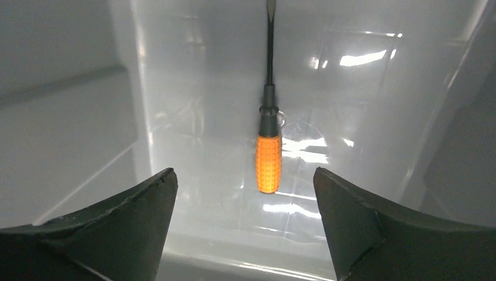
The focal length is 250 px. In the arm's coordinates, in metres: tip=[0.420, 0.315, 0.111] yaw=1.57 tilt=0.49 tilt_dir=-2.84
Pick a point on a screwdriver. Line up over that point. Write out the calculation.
Screwdriver: pixel (269, 143)
Spot straight below the gripper: (259, 132)
Gap right in the picture ~ 0.009 m
Gap up in the picture ~ -0.008 m
Picture right, in the arm's axes = (cos(yaw), sin(yaw)) = (cos(1.57), sin(1.57)) = (0.001, 1.000)
Picture up, in the arm's axes = (-sin(yaw), cos(yaw)) = (-1.000, 0.001)
Move = gap right * picture right + gap up * picture up = 0.009 * (0.001, 1.000) + (-0.008) * (-1.000, 0.001) = (0.008, 0.009) m
Target = tip + move = (0.420, 0.315) + (0.008, 0.009) = (0.428, 0.324) m
Distance to move = sqrt(0.008**2 + 0.009**2) = 0.012 m
Lined up already (within 0.02 m)? 0.012 < 0.02, so yes
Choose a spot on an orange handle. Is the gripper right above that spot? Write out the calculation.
Orange handle: pixel (267, 160)
Spot straight below the gripper: (259, 132)
Gap right in the picture ~ 0.008 m
Gap up in the picture ~ -0.024 m
Picture right, in the arm's axes = (cos(yaw), sin(yaw)) = (cos(1.57), sin(1.57)) = (0.001, 1.000)
Picture up, in the arm's axes = (-sin(yaw), cos(yaw)) = (-1.000, 0.001)
Move = gap right * picture right + gap up * picture up = 0.008 * (0.001, 1.000) + (-0.024) * (-1.000, 0.001) = (0.024, 0.008) m
Target = tip + move = (0.420, 0.315) + (0.024, 0.008) = (0.444, 0.323) m
Distance to move = sqrt(0.024**2 + 0.008**2) = 0.025 m
Lined up (within 0.02 m)? 0.025 >= 0.02, so no
